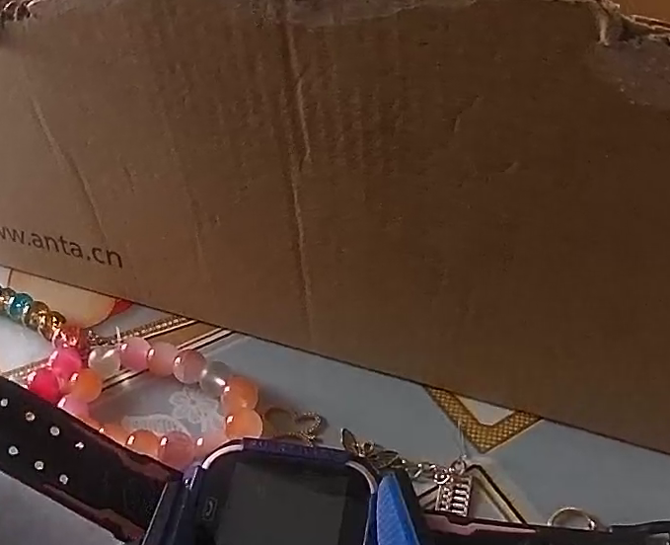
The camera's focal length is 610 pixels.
- Is point (x=134, y=106) more than 0.3 metres from where the picture was taken?
= No.
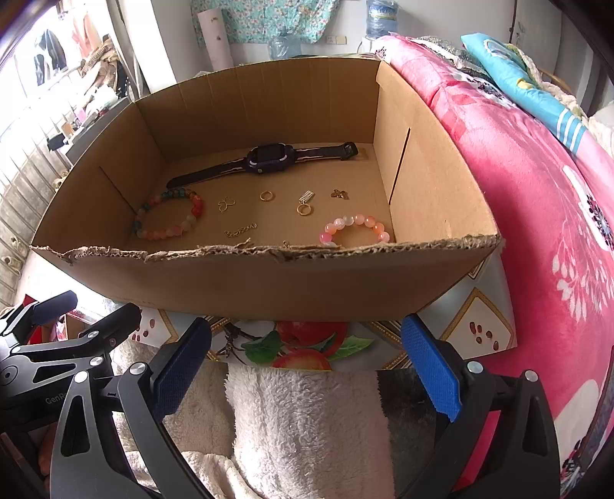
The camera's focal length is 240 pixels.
- Is point (x=301, y=252) more than 0.15 metres from where the picture was taken?
= No.
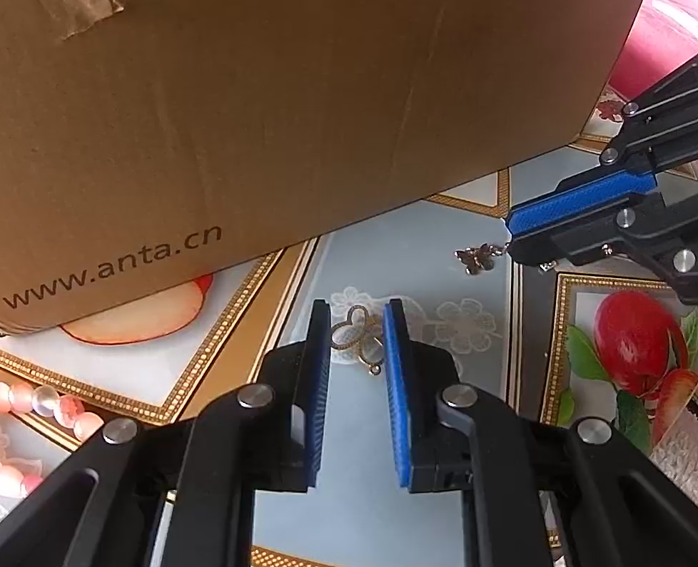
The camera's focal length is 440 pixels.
- Is point (x=172, y=2) more than 0.15 metres from where the picture was taken?
= No.
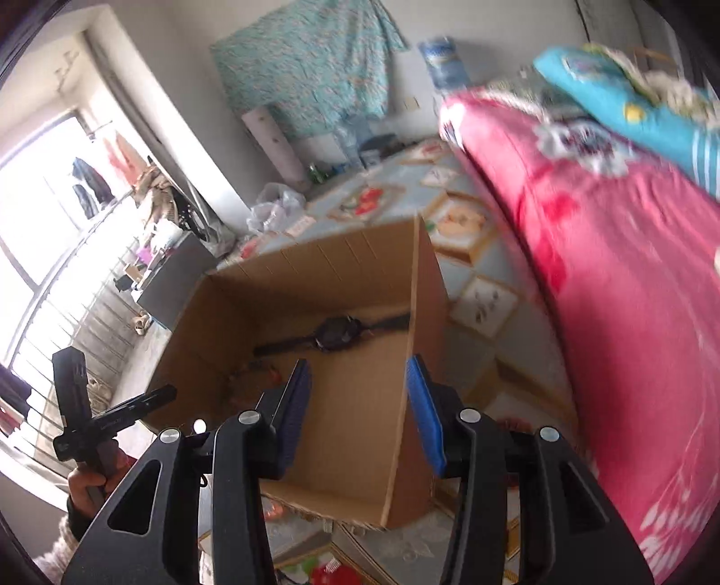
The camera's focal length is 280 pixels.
- Is point (x=420, y=128) more than 4 metres from where the picture was taken?
= No.
